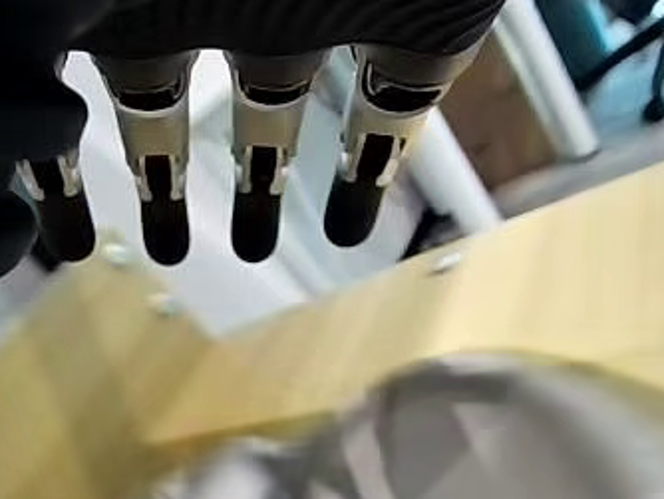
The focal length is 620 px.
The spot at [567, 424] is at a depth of 14.3 cm.
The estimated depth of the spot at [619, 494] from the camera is 12.8 cm.
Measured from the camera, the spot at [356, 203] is 16.1 cm away.
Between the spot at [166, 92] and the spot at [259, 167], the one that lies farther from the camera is the spot at [259, 167].
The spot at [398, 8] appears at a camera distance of 8.8 cm.
